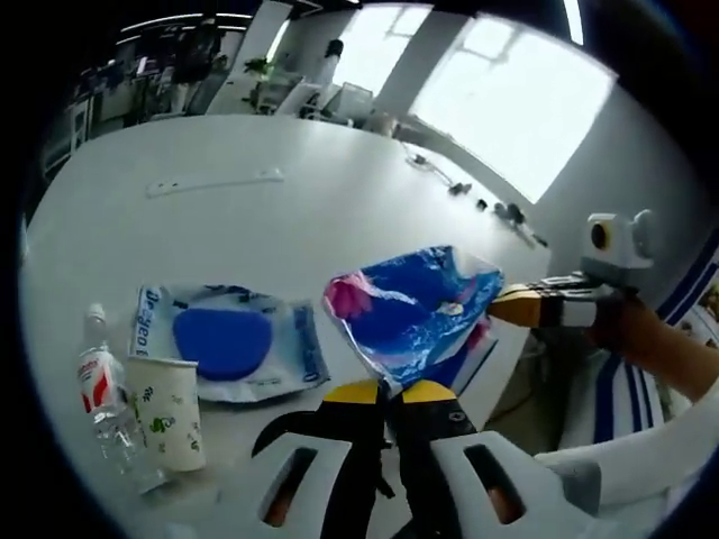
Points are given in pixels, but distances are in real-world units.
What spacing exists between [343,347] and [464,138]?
2.503 metres

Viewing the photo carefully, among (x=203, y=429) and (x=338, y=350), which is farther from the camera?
(x=338, y=350)

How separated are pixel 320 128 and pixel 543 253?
132.3 cm

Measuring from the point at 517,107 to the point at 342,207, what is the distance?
2.309 metres

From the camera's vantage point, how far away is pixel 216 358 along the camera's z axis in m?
0.172

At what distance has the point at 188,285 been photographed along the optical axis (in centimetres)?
19.7

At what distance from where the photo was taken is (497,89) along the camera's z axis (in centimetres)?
161.8

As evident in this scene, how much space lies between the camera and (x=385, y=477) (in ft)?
0.566

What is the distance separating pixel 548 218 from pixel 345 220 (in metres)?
2.066

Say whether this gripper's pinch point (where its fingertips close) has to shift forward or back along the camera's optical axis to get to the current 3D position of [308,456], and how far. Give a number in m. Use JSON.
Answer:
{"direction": "back", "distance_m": 0.070}

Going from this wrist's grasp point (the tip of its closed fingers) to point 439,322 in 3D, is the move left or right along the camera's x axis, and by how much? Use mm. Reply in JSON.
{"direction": "right", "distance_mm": 38}

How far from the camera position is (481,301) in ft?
0.514

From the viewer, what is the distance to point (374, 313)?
129 millimetres

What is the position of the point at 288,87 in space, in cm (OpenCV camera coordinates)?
(-118.5, -238.6, 210.3)

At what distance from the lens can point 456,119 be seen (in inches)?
79.73

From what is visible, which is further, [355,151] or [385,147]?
[385,147]

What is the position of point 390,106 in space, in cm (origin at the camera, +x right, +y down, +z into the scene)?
(9.7, -212.5, 240.9)

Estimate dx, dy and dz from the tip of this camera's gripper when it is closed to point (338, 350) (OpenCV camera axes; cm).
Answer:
(-4.7, 3.2, 13.2)

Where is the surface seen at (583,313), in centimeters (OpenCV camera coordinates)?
(16.0, 2.9, 13.8)

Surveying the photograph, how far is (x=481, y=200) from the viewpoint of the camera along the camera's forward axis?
110.1cm

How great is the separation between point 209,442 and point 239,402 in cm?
5.4

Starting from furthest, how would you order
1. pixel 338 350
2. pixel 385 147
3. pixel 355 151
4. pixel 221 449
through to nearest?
1. pixel 385 147
2. pixel 355 151
3. pixel 338 350
4. pixel 221 449

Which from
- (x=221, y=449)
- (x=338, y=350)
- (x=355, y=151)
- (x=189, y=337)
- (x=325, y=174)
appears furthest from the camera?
(x=355, y=151)

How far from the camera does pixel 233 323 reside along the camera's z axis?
8.08 inches

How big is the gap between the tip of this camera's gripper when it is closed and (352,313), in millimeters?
34

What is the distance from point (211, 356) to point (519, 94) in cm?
270.7
